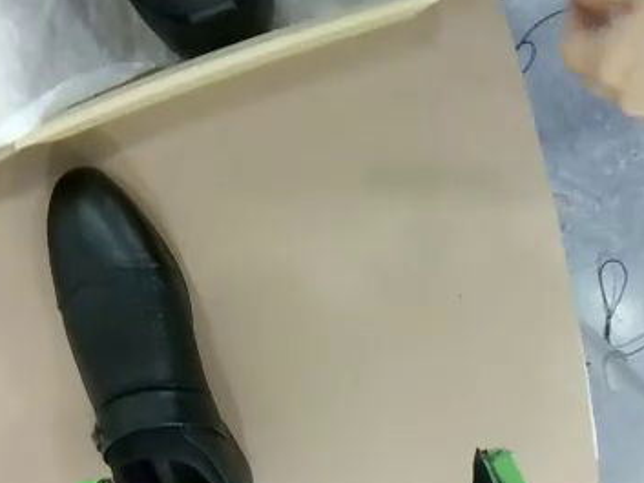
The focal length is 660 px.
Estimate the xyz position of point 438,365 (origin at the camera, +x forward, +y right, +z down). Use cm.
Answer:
(45.7, 8.2, 8.7)

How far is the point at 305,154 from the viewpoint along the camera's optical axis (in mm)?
417

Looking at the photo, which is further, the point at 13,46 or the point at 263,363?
the point at 263,363

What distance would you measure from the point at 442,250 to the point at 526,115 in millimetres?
106

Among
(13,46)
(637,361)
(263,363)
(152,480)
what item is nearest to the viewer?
(13,46)

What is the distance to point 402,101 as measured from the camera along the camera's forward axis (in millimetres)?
412

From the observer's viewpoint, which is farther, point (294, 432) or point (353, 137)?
point (294, 432)

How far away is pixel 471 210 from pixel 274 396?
0.186m

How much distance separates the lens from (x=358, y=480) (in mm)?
477

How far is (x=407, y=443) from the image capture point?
47.1cm

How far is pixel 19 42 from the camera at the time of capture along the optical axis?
284 millimetres

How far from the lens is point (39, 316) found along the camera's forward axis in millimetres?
435

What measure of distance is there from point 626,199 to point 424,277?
1.121 m

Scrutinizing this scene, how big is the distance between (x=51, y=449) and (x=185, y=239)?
0.201 metres

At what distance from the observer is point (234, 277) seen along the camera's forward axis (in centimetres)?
43.4

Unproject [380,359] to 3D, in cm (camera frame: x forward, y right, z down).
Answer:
(45.3, 4.1, 8.2)

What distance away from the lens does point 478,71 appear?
16.12 inches

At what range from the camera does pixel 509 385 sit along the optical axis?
0.464m

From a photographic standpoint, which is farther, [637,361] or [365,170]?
[637,361]

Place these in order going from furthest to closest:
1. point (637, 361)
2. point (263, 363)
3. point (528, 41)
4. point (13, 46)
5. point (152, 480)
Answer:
1. point (637, 361)
2. point (528, 41)
3. point (263, 363)
4. point (152, 480)
5. point (13, 46)

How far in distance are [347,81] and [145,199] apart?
0.150 meters

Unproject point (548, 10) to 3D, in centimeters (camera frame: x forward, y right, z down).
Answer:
(125.9, 46.6, -47.8)

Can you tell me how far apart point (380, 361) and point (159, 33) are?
26.0 centimetres
